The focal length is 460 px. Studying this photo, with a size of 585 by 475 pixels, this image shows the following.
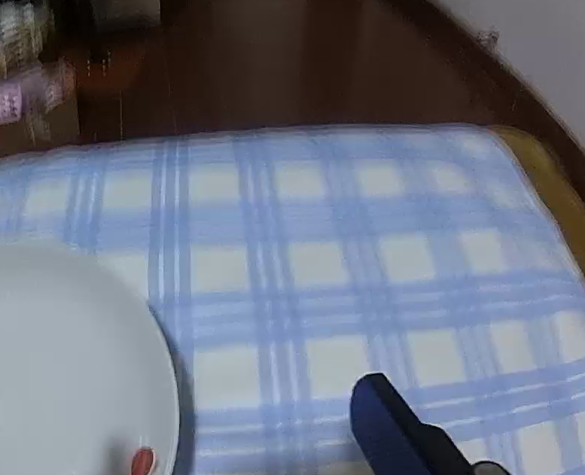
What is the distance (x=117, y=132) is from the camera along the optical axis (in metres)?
0.981

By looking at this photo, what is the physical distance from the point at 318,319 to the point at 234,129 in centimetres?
88.5

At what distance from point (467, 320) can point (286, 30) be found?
136.5 centimetres

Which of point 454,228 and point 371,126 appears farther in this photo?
point 371,126

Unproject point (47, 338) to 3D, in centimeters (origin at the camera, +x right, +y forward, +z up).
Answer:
(-11.8, 20.1, -5.0)

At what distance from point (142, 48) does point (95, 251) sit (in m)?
1.140

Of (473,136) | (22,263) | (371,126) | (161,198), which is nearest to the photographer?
(22,263)

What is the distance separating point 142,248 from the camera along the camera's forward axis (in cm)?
23.6

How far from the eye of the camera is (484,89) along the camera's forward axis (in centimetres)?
129.4

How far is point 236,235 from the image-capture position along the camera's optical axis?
0.246 metres

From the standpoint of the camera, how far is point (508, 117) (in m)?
1.212

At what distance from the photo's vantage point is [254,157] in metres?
0.287

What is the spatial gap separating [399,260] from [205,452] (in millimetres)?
140

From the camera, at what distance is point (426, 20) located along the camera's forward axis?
4.921ft

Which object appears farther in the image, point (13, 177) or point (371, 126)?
point (371, 126)

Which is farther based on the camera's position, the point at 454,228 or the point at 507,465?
the point at 454,228

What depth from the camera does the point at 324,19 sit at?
4.873 feet

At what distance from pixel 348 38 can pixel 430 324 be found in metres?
1.374

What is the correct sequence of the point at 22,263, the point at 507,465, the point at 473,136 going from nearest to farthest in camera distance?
the point at 507,465, the point at 22,263, the point at 473,136

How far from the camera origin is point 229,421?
7.29 inches

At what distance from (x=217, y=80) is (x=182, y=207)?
3.283 ft

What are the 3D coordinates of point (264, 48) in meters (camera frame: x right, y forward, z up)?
(-0.061, 1.301, 0.557)

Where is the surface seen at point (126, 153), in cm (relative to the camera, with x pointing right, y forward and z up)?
(-10.7, 28.7, 5.6)
